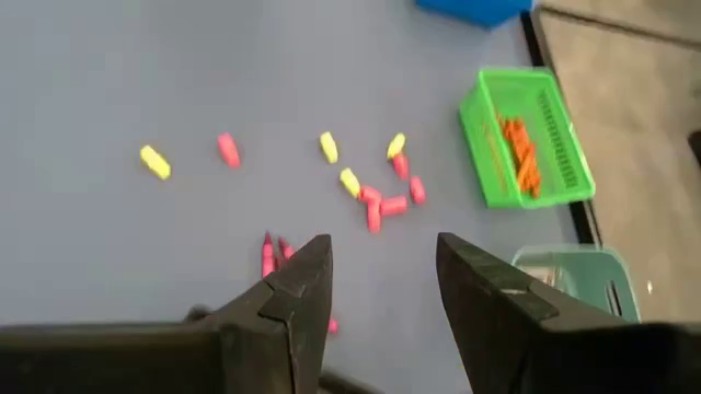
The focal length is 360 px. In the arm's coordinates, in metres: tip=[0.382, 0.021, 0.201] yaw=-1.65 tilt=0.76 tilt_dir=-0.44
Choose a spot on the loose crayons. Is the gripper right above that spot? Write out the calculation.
Loose crayons: at (372, 197)
Spot straight below the gripper: (283, 297)
Error right in the image ~ 0.077 m
Error up in the image ~ 0.094 m
Image right, in the arm's axes = (cos(yaw), sin(yaw)) = (cos(-1.65), sin(-1.65)) = (-0.079, -0.997)
Image up, in the arm's axes = (-sin(yaw), cos(yaw)) = (0.997, -0.079)
Move = error right * image right + error up * image up = 0.077 * (-0.079, -0.997) + 0.094 * (0.997, -0.079) = (0.088, -0.084) m
New position = tip + move = (0.382, 0.021) + (0.088, -0.084) = (0.470, -0.063) m
Distance to move = sqrt(0.088**2 + (-0.084)**2) = 0.122 m
Lined up (within 0.02 m)? 0.122 >= 0.02, so no
